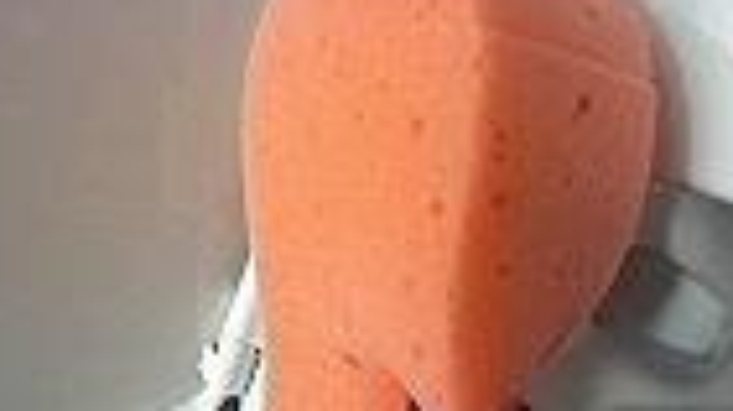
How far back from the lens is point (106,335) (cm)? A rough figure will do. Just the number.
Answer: 26
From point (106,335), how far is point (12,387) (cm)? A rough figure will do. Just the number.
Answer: 5
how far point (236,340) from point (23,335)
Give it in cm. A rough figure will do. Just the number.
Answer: 11
